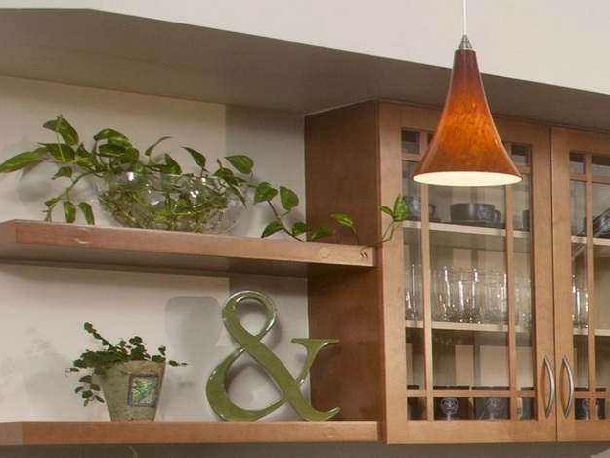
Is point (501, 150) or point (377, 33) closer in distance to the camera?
point (501, 150)

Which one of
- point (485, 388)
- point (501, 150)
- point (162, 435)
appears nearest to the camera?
point (501, 150)

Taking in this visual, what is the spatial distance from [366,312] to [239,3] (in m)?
0.86

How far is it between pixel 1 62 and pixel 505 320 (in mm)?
1377

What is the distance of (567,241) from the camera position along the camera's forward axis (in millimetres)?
3385

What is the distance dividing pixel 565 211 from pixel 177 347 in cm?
108

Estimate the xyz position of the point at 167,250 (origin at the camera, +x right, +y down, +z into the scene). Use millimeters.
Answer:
(-290, 44, 2749)

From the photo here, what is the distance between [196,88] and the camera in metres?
3.02

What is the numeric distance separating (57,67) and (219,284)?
67cm

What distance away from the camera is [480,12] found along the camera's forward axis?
9.66 feet

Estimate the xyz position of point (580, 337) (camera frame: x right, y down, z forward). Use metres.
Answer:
(0.72, 0.28, 3.39)

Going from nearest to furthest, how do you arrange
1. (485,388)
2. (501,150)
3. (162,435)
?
(501,150)
(162,435)
(485,388)

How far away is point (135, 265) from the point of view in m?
3.01

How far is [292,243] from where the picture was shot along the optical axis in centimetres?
293

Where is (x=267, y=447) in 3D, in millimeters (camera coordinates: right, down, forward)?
(-93, 538, 3203)

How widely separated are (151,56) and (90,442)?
81cm

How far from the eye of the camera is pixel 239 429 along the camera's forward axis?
2795mm

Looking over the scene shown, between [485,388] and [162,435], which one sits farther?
[485,388]

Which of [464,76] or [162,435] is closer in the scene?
[464,76]

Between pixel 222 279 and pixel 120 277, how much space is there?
10.6 inches

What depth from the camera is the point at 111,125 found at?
3.01 m

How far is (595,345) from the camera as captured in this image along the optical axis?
3.42m

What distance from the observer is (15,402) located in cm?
282
